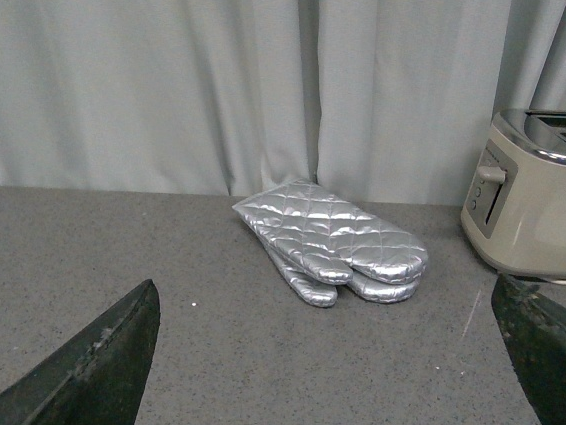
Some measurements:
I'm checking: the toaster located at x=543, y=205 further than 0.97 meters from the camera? Nope.
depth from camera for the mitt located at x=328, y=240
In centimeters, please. About 56 centimeters.
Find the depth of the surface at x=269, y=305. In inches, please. About 19 inches.
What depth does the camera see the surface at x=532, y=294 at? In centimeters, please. About 9 centimeters.
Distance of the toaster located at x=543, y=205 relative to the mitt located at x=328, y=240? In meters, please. About 0.27 meters.
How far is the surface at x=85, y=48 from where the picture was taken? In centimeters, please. About 59 centimeters.
